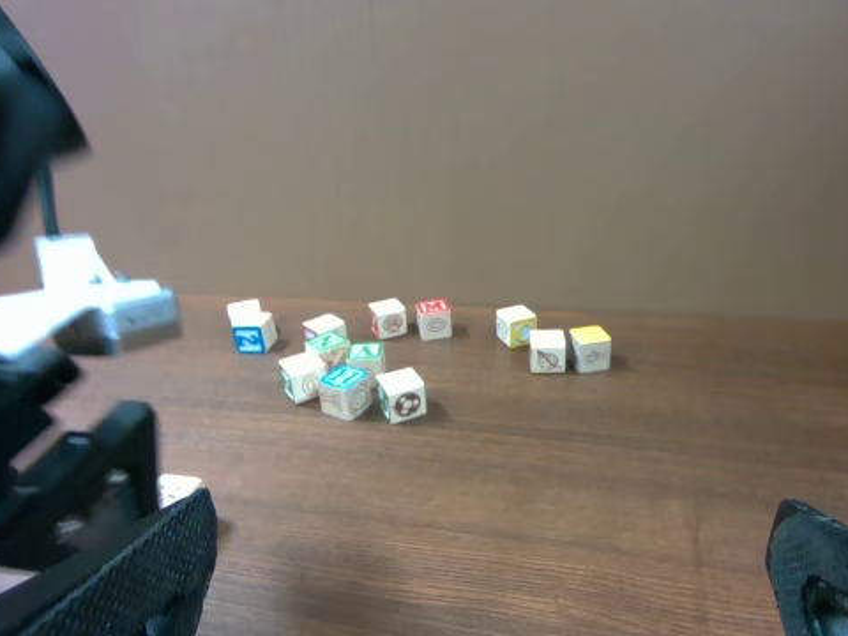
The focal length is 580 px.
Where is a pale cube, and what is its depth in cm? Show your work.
Pixel: (304, 370)
Opposite edges: (298, 354), (311, 398)
Size in pixels = √((311 − 298)² + (398 − 354)²) = 46 px
True size ≈ 3.8 cm
Depth = focal length × true size ÷ size in pixels = 580 × 3.8 ÷ 46 = 47.9 cm
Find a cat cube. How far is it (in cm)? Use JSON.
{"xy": [516, 320], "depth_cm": 54.5}
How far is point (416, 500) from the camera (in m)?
0.37
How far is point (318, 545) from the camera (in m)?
0.34
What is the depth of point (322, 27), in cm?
55.4
